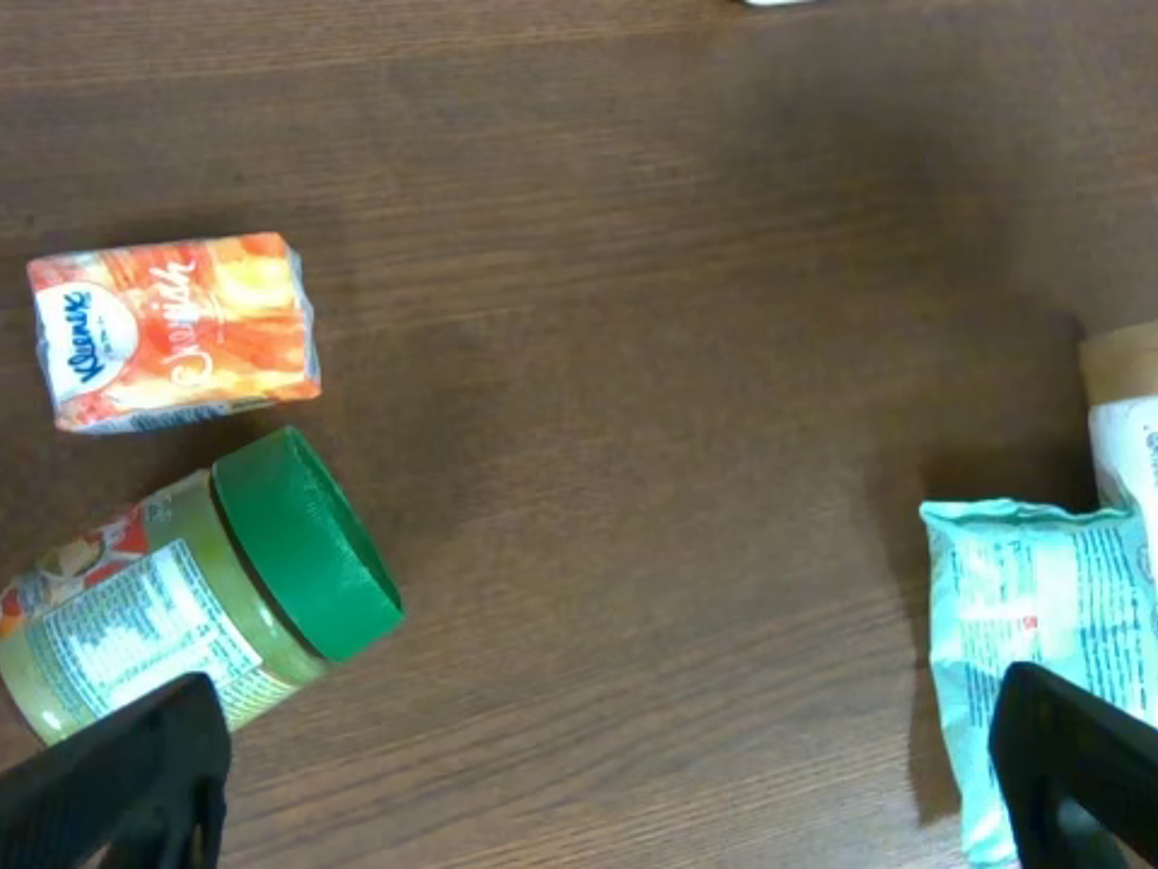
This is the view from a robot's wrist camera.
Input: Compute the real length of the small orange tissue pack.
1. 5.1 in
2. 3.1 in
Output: 2
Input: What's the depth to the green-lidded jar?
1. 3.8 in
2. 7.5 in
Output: 2
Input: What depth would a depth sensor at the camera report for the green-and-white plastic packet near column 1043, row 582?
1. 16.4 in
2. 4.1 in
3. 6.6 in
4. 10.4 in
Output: 4
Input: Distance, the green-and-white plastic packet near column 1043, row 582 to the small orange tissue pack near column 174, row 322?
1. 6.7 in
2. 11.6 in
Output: 2
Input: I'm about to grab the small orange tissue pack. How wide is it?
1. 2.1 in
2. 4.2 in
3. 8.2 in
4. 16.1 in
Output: 1
